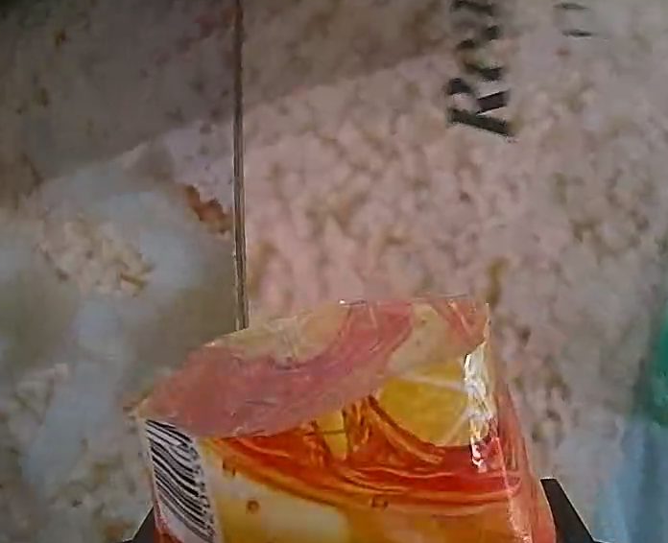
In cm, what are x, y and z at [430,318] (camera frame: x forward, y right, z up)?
(8.0, 1.3, -0.6)

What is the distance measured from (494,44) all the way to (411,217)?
2.39 inches

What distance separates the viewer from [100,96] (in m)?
0.14

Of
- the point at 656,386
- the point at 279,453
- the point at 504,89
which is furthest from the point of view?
the point at 504,89

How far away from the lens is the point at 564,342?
6.40 inches

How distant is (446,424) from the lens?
0.211 ft

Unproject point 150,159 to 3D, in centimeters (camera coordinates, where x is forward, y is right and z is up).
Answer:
(14.6, -4.7, 3.0)

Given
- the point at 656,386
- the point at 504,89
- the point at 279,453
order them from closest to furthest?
the point at 279,453
the point at 656,386
the point at 504,89

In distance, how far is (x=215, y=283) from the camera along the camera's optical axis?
14.7cm

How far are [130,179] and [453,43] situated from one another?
0.10m

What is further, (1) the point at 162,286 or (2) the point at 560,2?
(2) the point at 560,2

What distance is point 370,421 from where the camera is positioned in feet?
0.20

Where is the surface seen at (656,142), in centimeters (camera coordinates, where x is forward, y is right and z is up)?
(17.1, 10.5, 4.6)

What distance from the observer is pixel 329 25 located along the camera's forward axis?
0.15m

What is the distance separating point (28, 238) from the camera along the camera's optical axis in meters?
0.14

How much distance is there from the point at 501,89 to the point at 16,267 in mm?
143

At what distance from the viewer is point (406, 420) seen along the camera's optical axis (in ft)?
0.21

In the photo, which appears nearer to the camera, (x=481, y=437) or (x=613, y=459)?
(x=481, y=437)

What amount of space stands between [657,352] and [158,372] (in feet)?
0.44

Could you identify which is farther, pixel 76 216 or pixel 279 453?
pixel 76 216

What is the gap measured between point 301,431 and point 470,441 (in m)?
0.02

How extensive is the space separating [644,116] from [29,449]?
8.30 inches

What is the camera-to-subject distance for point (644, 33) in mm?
173
